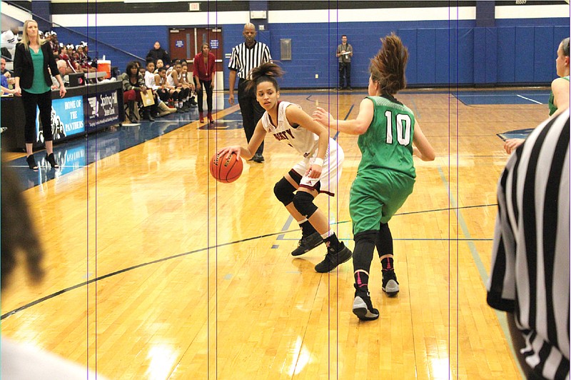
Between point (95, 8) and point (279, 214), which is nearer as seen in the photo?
point (279, 214)

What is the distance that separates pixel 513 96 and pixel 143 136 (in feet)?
34.7

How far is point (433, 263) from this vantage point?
4.38 metres

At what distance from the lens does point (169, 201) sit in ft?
20.8

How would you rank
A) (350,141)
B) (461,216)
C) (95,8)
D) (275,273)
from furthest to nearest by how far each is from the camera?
(95,8)
(350,141)
(461,216)
(275,273)

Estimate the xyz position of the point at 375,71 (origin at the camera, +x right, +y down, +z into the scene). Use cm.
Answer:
(46, -60, 362)

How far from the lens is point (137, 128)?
12203mm

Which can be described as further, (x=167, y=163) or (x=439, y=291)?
(x=167, y=163)

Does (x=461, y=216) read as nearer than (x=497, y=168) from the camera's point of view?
Yes

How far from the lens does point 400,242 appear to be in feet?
16.0

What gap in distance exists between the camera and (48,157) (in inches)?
307

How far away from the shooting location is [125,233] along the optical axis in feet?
17.2

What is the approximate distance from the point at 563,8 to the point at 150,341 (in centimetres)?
2025

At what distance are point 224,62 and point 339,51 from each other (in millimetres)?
3552

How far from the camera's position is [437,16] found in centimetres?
2089

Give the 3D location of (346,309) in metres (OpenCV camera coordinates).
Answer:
(0.31, 0.61, 3.62)

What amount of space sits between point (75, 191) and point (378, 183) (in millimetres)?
4099

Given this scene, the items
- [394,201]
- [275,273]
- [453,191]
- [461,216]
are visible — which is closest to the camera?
[394,201]

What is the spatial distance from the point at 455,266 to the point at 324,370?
170cm

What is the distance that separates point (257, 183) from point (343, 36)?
14.9 metres

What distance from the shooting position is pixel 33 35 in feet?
23.8

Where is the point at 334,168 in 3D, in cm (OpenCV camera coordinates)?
(30, -13, 430)

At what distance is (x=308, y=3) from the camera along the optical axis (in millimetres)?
21297
